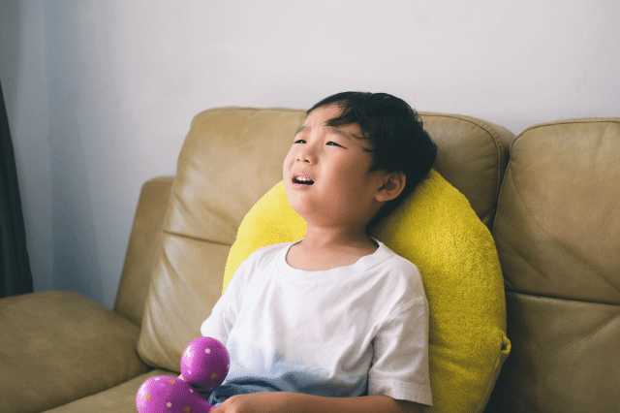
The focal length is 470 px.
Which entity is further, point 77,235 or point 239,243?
point 77,235

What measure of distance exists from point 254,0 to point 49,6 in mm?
1071

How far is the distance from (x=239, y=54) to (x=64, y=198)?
3.76ft

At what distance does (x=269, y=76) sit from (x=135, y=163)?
72 cm

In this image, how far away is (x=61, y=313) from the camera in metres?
1.40

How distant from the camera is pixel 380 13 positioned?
1.27 meters

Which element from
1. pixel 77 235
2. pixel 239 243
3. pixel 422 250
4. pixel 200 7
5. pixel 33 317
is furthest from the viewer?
pixel 77 235

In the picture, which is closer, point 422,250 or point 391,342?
point 391,342

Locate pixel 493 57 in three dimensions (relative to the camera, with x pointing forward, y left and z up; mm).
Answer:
(1137, -444, 360)

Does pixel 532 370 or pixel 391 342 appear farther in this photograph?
pixel 532 370

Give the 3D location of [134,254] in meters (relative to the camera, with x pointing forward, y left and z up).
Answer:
(1.61, 0.60, -0.16)

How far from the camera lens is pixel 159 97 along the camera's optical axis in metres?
1.76

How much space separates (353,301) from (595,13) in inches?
32.8

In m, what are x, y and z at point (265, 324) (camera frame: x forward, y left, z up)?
(0.83, 0.08, -0.21)

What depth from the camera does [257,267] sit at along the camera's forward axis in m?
0.96

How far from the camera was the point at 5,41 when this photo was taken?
1.92 metres

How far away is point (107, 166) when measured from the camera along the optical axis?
1.96 metres

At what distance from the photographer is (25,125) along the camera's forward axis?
2021 mm

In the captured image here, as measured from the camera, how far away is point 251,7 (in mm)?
1502

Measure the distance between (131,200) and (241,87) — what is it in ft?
2.36

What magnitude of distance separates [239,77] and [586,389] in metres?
1.27

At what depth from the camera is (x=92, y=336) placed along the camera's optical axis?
132 cm

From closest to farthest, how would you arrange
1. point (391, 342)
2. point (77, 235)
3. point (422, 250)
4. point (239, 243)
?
point (391, 342) < point (422, 250) < point (239, 243) < point (77, 235)
